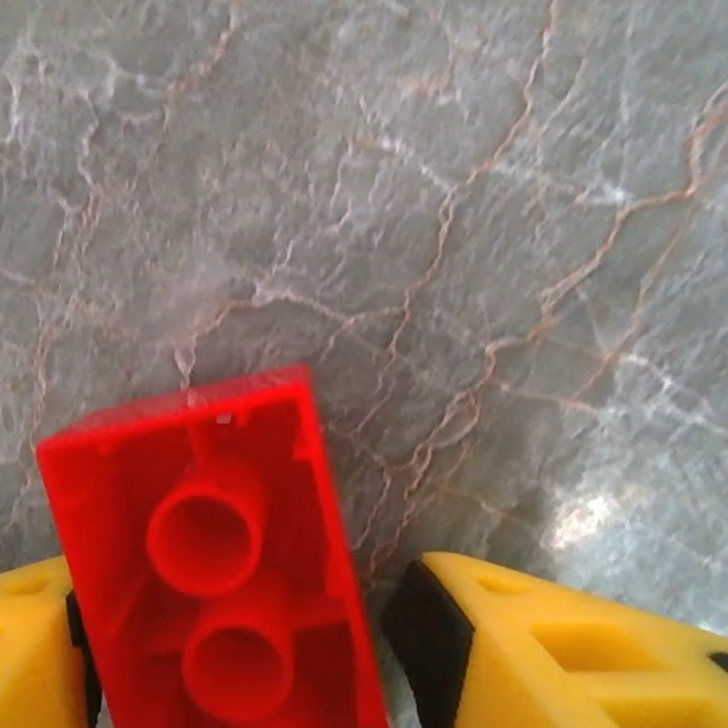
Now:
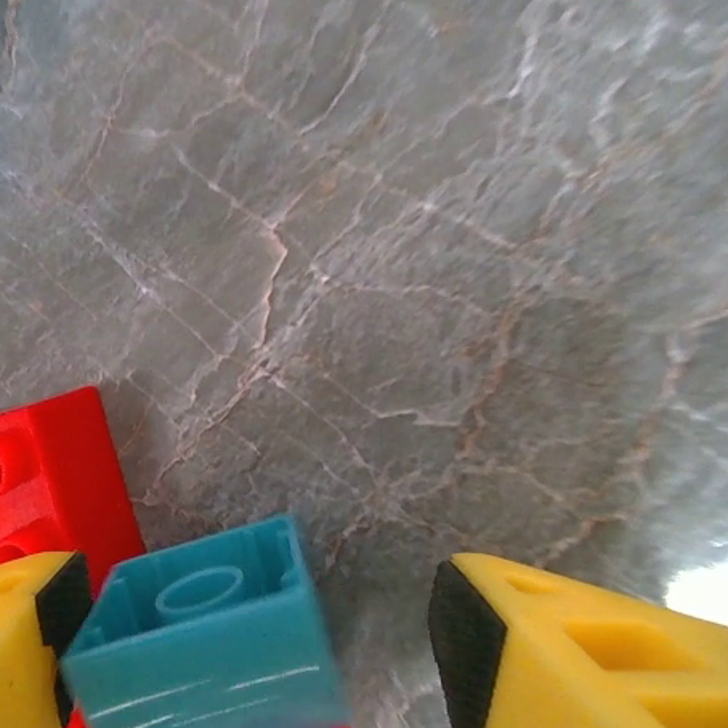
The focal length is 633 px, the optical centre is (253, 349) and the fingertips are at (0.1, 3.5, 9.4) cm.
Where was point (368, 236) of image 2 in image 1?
out of view
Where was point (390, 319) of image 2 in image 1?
out of view
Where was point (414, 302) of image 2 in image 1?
out of view
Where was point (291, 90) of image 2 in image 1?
out of view
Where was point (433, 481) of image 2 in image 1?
[5, 519]
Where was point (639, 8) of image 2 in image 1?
[97, 60]
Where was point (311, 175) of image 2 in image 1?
out of view
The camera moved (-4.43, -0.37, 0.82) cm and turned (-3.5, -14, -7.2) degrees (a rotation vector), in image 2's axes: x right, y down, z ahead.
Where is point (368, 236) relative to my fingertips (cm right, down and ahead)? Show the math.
In image 1: out of view, so can't triangulate
Estimated depth ~ 9.6 cm
Right of the camera = (x - centre x) * depth / focal length = (368 - 253) * 9.6 / 633 = 1.7 cm
Down from the camera = (y - centre y) * depth / focal length = (236 - 349) * 9.6 / 633 = -1.7 cm
From the fingertips = (right, down, depth) - fingertips = (1.7, -1.7, 9.6) - (0.1, 3.5, 9.4) = (1.6, -5.2, 0.2) cm
Between the fingers? no
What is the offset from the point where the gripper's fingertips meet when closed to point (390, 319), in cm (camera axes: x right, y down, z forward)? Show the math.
In image 1: out of view, so can't triangulate
Estimated depth ~ 9.7 cm
Right of the camera = (x - centre x) * depth / focal length = (390 - 253) * 9.7 / 633 = 2.1 cm
Down from the camera = (y - centre y) * depth / focal length = (319 - 349) * 9.7 / 633 = -0.5 cm
From the fingertips = (right, down, depth) - fingertips = (2.1, -0.5, 9.7) - (0.1, 3.5, 9.4) = (2.0, -4.0, 0.3) cm
Between the fingers? no
